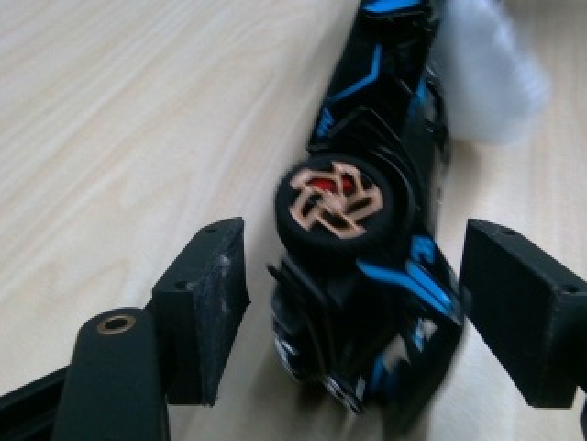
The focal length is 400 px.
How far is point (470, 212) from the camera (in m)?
0.15
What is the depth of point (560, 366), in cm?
6.8
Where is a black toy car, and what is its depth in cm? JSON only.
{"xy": [365, 304], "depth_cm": 7.9}
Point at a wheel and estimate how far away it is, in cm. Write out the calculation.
Position in the image: (336, 210)
Opposite edges: (276, 207), (395, 207)
Span in the image = 395 - 276 = 119 px
Physical span ≈ 2.4 cm
Depth = focal length * physical span / span in the image = 400 * 2.4 / 119 = 8.1 cm
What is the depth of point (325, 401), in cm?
11.3
